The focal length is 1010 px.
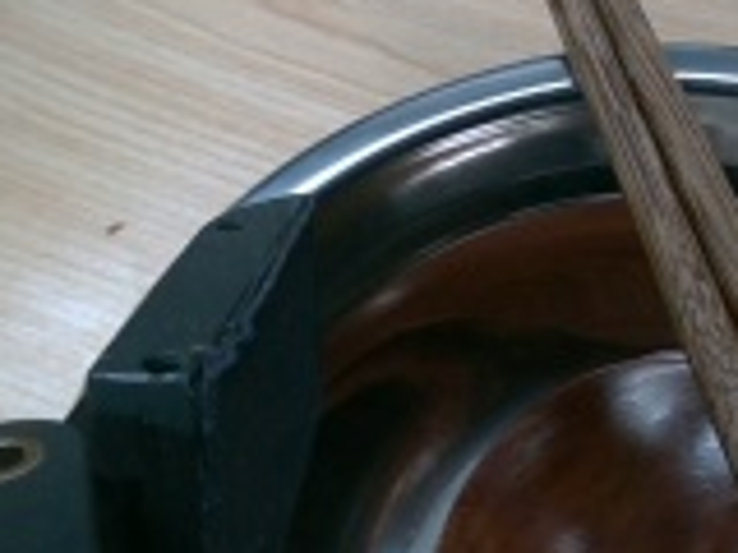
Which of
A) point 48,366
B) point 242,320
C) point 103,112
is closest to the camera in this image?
point 242,320

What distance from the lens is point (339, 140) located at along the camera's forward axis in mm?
121

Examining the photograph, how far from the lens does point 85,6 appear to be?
8.65 inches

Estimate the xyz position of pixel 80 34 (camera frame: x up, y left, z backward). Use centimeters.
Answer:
(5.1, 6.0, -21.6)

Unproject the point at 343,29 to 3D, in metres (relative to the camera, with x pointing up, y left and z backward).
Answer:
(0.050, 0.005, -0.203)

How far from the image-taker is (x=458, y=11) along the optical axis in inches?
7.86

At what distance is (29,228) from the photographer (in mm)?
195

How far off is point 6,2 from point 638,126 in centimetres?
17.1

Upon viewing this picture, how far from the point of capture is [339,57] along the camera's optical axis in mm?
200

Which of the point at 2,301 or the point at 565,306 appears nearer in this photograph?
the point at 565,306

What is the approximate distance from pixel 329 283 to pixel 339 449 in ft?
0.073

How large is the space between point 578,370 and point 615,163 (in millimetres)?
38

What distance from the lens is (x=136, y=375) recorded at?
0.072 metres

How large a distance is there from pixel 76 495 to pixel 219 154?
134 mm

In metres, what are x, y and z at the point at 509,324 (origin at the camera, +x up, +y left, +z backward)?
(-0.006, -0.018, -0.127)

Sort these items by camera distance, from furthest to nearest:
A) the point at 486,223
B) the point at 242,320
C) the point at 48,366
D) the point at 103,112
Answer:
the point at 103,112, the point at 48,366, the point at 486,223, the point at 242,320

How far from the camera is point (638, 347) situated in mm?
126

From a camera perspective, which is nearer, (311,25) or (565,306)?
(565,306)

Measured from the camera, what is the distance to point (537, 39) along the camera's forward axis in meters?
0.193

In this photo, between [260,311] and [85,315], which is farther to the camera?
[85,315]

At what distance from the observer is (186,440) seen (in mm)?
71

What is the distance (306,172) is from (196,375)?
4.5 centimetres

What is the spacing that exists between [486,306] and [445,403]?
1.3 centimetres
